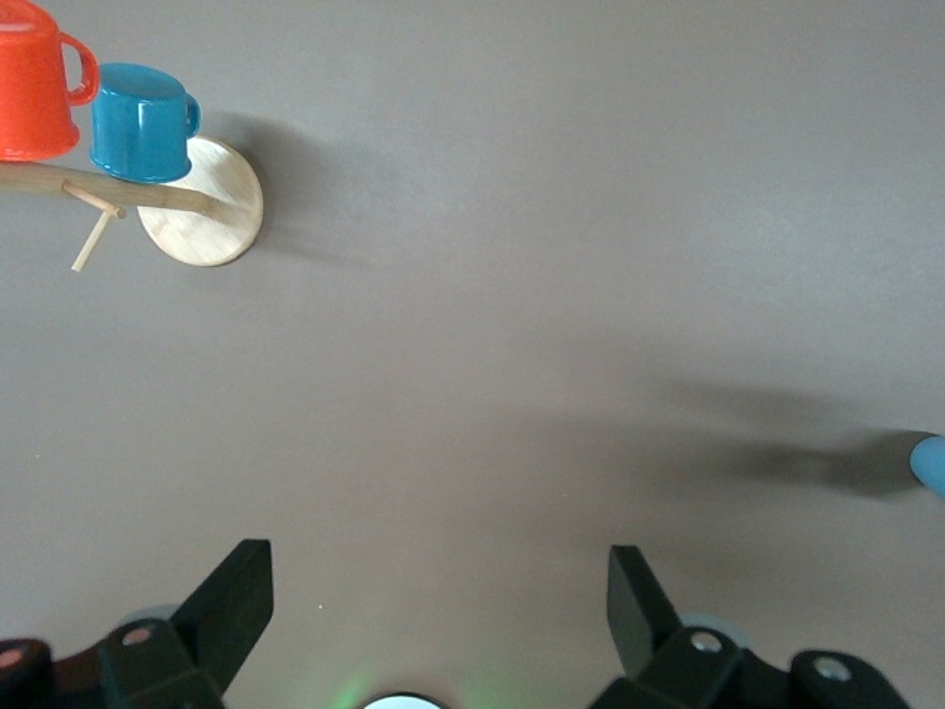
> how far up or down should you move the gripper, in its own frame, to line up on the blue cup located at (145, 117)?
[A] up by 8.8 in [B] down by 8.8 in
A
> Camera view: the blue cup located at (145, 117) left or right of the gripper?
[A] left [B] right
A
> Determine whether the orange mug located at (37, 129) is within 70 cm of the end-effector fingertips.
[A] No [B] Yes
B
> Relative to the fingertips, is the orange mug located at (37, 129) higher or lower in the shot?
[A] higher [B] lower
A
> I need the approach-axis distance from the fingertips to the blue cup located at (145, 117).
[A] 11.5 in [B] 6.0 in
A
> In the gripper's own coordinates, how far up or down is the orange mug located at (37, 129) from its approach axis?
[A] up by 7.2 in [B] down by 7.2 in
A
